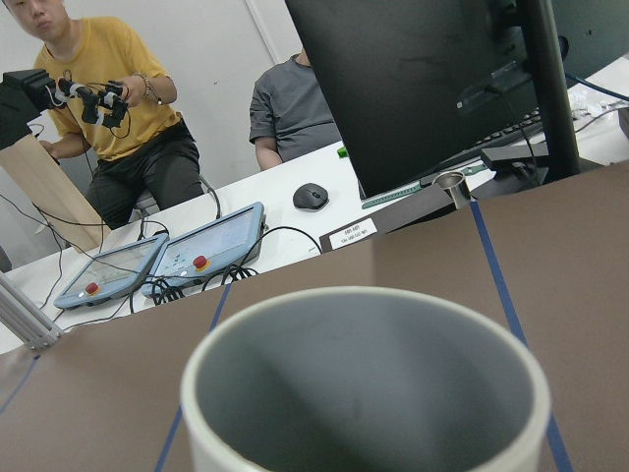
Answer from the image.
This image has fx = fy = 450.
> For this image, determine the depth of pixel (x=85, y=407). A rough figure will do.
65 cm
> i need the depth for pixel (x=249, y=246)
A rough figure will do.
98 cm
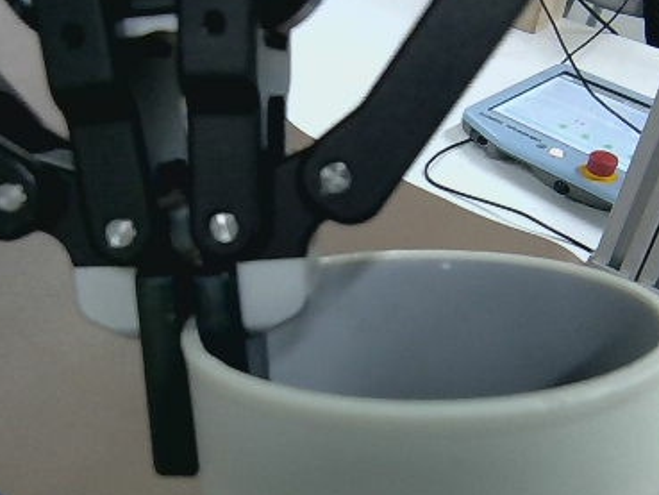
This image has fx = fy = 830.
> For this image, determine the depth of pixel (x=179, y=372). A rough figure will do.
14 cm
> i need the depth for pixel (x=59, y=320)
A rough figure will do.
51 cm
